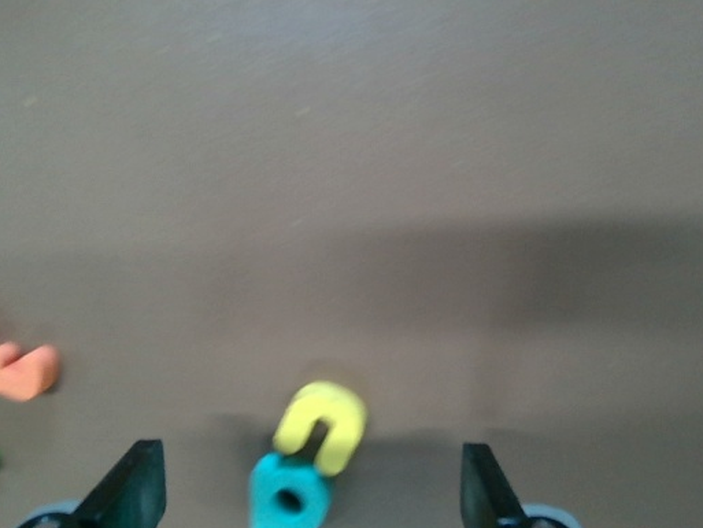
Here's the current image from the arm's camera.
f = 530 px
How much farther off is the spot at pixel (180, 394) than the spot at pixel (435, 262)? [inches]
The gap is 1.0 in.
Based on this photo, what's the distance between the spot at pixel (668, 251) and the spot at pixel (60, 50)? [inches]
Around 7.1 in, point to point.
need distance the spot at pixel (435, 262) to the spot at pixel (356, 34)
[inches]
Just about 2.5 in.
What is the depth value of the spot at pixel (489, 279)? [inches]
Depth: 5.8 in.
How far into the scene is the spot at pixel (60, 50), counting from the camera? [inches]
Around 6.2 in.
How far into the scene is the spot at pixel (399, 301), counting from the camera? [inches]
It's roughly 6.1 in from the lens.
